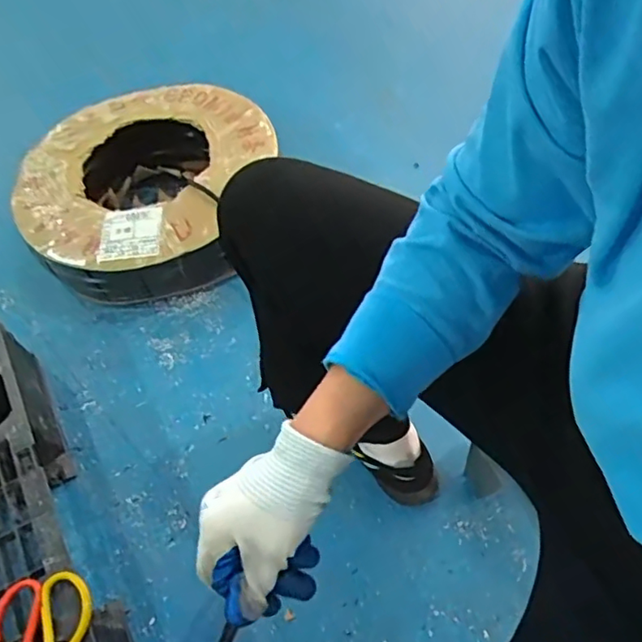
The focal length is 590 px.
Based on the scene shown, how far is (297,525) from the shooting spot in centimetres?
37.5

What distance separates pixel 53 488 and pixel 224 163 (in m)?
0.59

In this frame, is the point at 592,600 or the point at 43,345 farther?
the point at 43,345

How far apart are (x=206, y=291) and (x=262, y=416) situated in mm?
277

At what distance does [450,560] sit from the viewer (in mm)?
747

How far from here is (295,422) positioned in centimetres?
40.5

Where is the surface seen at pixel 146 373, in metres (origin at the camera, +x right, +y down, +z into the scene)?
(-0.285, 0.089, 0.972)

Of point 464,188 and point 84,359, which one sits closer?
point 464,188

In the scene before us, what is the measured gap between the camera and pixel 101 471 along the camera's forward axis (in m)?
0.88

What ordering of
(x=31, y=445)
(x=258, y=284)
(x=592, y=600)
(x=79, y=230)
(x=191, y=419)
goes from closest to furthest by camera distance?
(x=592, y=600) < (x=258, y=284) < (x=31, y=445) < (x=191, y=419) < (x=79, y=230)

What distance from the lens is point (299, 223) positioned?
1.824ft

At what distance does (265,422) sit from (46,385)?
0.37 metres

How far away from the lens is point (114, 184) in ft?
3.81

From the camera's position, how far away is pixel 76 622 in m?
0.65

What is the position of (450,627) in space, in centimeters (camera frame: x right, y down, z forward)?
(16.3, 38.8, 69.6)

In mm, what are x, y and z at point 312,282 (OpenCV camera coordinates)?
(-8, -36, 590)

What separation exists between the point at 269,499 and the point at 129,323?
0.73 meters

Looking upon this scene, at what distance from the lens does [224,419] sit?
909mm

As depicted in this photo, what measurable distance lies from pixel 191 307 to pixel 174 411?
20.4 cm

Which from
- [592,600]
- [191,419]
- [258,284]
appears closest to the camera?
[592,600]

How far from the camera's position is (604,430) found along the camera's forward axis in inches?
12.39

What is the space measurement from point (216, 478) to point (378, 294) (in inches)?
21.24

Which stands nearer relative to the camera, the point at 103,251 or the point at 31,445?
the point at 31,445
